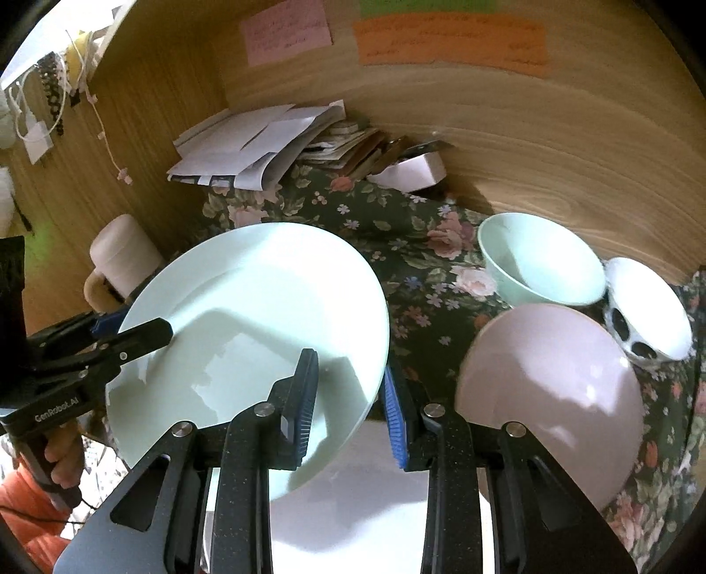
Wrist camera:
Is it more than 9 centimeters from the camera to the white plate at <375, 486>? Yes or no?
Yes
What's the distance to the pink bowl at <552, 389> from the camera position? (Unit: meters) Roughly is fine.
Roughly 0.16 meters.
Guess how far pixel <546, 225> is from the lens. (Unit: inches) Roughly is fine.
It's roughly 10 inches from the lens.
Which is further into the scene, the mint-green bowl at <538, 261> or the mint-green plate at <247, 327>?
The farther one is the mint-green bowl.
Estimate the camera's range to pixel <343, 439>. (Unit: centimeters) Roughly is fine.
Roughly 9 centimeters.
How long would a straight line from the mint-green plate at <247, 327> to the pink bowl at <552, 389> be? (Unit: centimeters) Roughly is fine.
~23 centimeters
